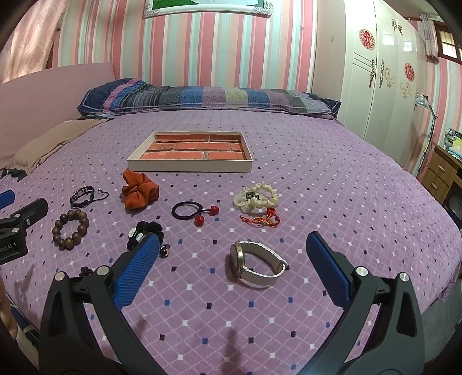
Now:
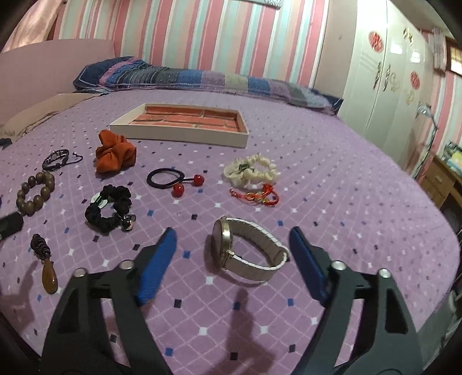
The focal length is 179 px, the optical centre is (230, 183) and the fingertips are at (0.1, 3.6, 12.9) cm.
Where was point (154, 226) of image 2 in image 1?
[185, 251]
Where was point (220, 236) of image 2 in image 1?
[236, 255]
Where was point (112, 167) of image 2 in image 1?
[140, 205]
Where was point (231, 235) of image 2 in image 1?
[244, 254]
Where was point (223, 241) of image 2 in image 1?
[238, 259]
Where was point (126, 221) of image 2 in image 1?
[163, 250]
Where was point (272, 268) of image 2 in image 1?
[274, 276]
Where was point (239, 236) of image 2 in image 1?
[250, 253]
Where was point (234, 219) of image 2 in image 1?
[245, 242]
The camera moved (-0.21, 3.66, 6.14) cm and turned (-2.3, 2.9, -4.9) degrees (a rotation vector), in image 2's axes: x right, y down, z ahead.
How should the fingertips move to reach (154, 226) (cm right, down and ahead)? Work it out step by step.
Match in image 1: (185, 251)
Lens distortion: small
With the camera's turn undone = (185, 251) rotated by (2.3, -2.9, 4.9) degrees = (171, 239)
Shift in x = 171 - 154 = 17 px
Pixels from centre = 171 - 230 = -59 px
Depth = (focal length × move right - pixels from centre × move ahead) / shift = (179 × (-0.21) - (-59) × 6.14) / 17 = (-37.59 - (-362.26)) / 17 = 324.67 / 17 = 19.1 cm
Right of the camera ≈ -8.8 cm
Down from the camera ≈ 5.0 cm
From the fingertips = (right, down, depth) - fingertips = (-8.8, 5.0, 19.1) - (0.1, 3.6, 12.9) = (-8.9, 1.4, 6.2) cm
Between the fingers? no
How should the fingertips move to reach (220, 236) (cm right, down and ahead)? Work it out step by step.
Match in image 1: (236, 255)
Lens distortion: too large to triangulate
Depth by eye ≈ 15.2 cm
Right of the camera = (x - centre x) × depth / focal length = (220 - 230) × 15.2 / 179 = -0.8 cm
Down from the camera = (y - centre y) × depth / focal length = (236 - 183) × 15.2 / 179 = 4.5 cm
From the fingertips = (right, down, depth) - fingertips = (-0.8, 4.5, 15.2) - (0.1, 3.6, 12.9) = (-0.9, 0.9, 2.3) cm
Between the fingers? no
